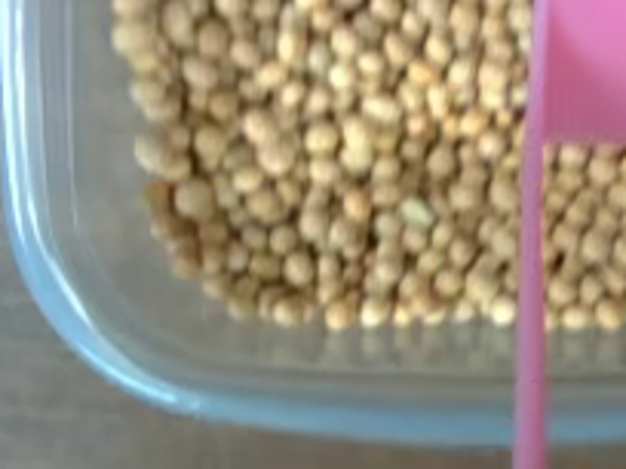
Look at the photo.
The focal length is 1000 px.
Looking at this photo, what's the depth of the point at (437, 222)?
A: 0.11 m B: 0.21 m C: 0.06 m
B
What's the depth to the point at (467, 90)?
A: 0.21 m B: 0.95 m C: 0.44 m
A
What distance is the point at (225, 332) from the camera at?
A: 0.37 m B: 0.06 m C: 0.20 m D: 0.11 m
C
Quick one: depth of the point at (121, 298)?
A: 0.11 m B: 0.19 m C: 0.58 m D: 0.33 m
B
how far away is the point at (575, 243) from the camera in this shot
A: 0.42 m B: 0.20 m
B
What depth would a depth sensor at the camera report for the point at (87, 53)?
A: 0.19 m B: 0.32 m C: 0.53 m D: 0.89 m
A
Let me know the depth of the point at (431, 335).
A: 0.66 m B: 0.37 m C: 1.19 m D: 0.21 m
D
